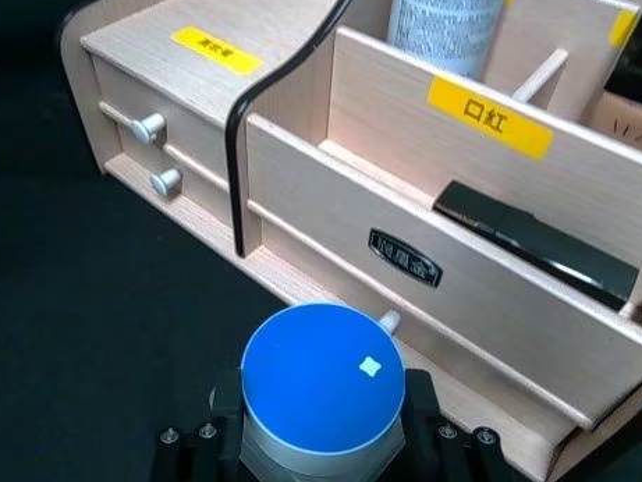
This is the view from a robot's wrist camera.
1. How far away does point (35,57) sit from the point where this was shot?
That's 38.9cm.
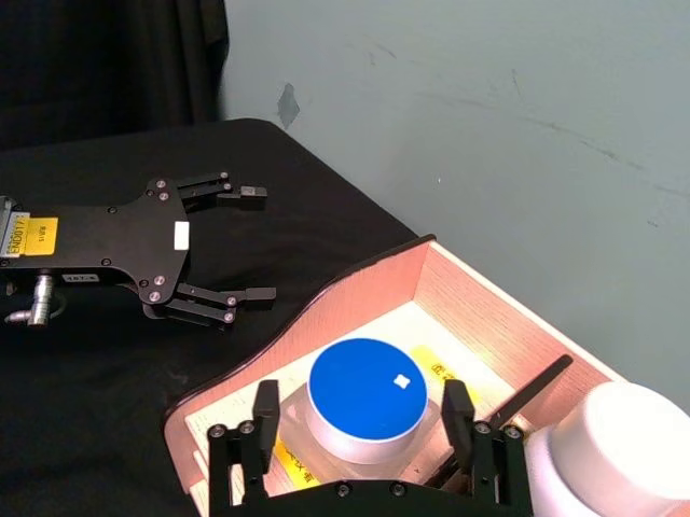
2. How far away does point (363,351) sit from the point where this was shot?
That's 16.2cm.
